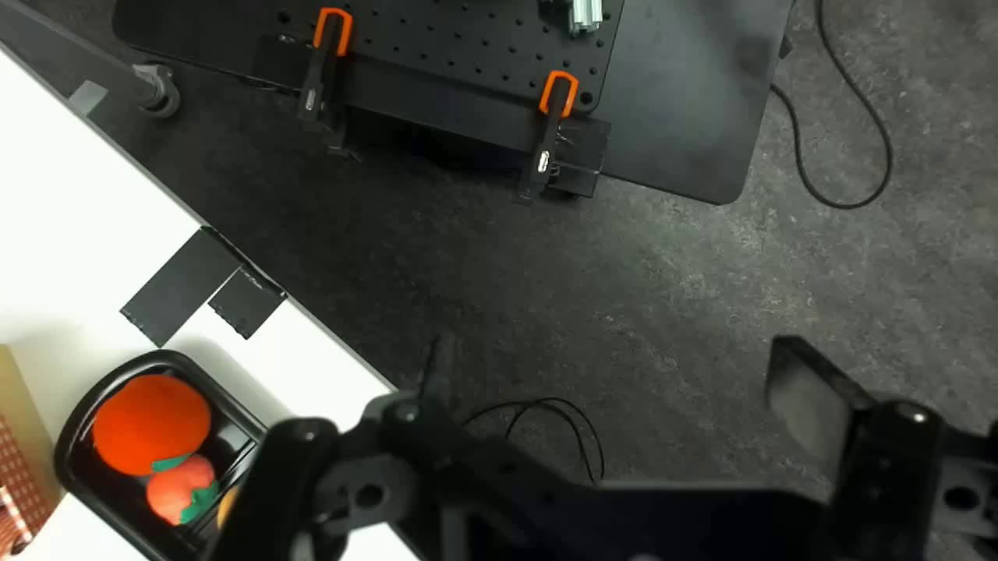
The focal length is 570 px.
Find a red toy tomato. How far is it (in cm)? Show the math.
Pixel: (182, 489)
Opposite edges: (172, 469), (196, 517)
Size in the image = sqrt((196 - 172)**2 + (517 - 469)**2) = 54 px
Real size ~ 4.6 cm
Depth = focal length * real size / size in the image = 570 * 4.6 / 54 = 48.6 cm
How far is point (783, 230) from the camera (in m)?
1.348
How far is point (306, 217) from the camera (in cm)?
133.7
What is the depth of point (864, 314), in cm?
135.6
